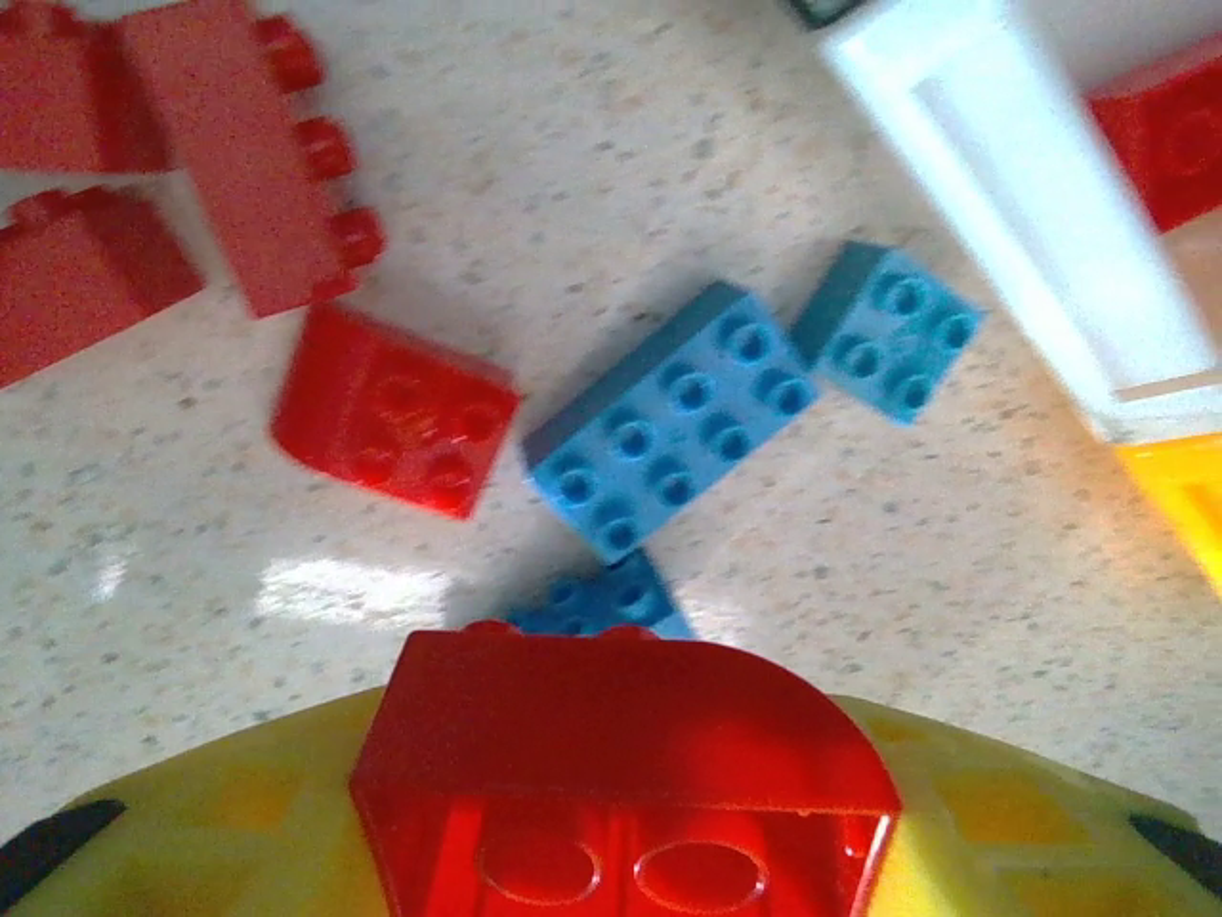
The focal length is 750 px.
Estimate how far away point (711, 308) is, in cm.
16.4
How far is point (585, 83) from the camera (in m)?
0.154
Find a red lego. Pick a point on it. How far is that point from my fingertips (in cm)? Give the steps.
Where the fingertips would meet: at (621, 730), depth: about 9.3 cm
Red lego: at (401, 415), depth: about 15.0 cm
Ahead = object depth - fingertip depth = 15.0 - 9.3 = 5.7 cm
Right of the fingertips: about -4.4 cm
Down from the fingertips: about -4.3 cm
Straight-line distance = sqrt(ahead^2 + right^2 + down^2) = sqrt(5.7^2 + (-4.4)^2 + (-4.3)^2) = 8.4 cm
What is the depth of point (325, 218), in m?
0.125
